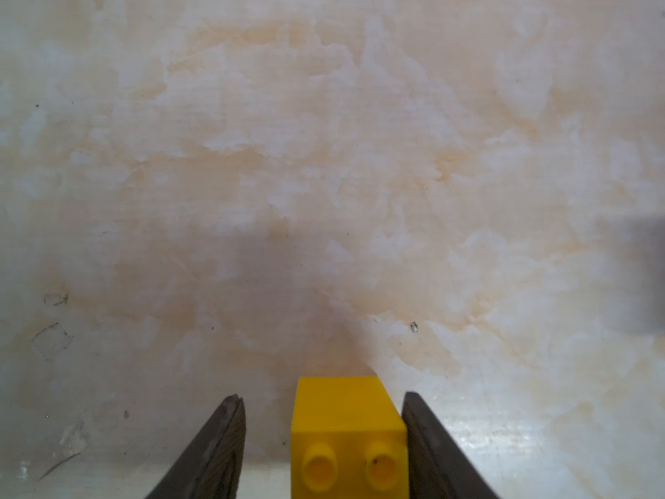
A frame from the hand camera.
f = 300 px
Is the small yellow studded plastic brick located at <348, 419> inside 31 millimeters of the manipulator's finger tips? Return a boolean.
True

